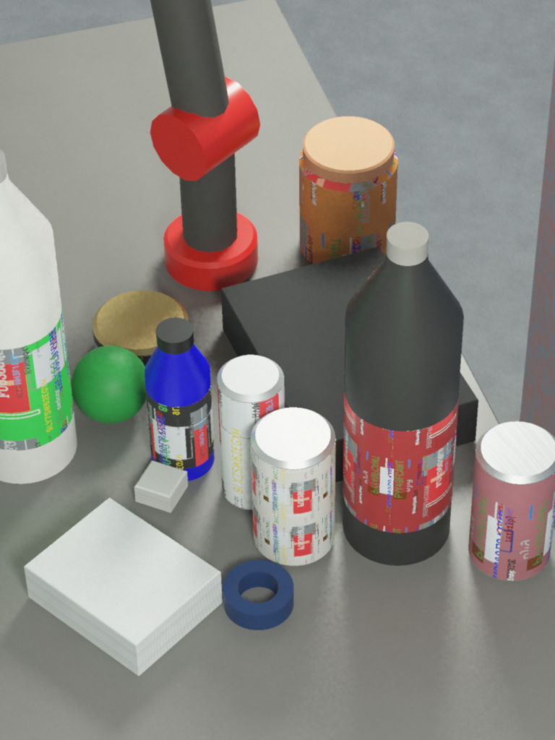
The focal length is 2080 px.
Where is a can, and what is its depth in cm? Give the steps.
Position in the image: (293, 486)
Edges: (293, 407), (293, 566)
Span in the image = 566 - 407 = 159 px
Real span ~ 13.3 cm
Depth = focal length * real span / span in the image = 2080 * 13.3 / 159 = 174.0 cm
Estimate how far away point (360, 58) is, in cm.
365.6
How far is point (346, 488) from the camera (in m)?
1.65
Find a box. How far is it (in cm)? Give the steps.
Position in the image: (123, 585)
Edges: (59, 537), (189, 631)
Span in the image = sqrt((189 - 59)**2 + (631 - 537)**2) = 160 px
Real span ~ 12.9 cm
Depth = focal length * real span / span in the image = 2080 * 12.9 / 160 = 167.7 cm
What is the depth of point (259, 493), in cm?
163.0
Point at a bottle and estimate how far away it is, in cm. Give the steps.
Position in the image: (179, 401)
Edges: (146, 401), (211, 397)
Span in the image = sqrt((211 - 146)**2 + (401 - 397)**2) = 65 px
Real span ~ 5.2 cm
Depth = focal length * real span / span in the image = 2080 * 5.2 / 65 = 166.4 cm
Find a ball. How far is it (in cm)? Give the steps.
Position in the image: (109, 384)
Edges: (107, 346), (109, 423)
Span in the image = sqrt((109 - 107)**2 + (423 - 346)**2) = 77 px
Real span ~ 6.6 cm
Depth = focal length * real span / span in the image = 2080 * 6.6 / 77 = 178.3 cm
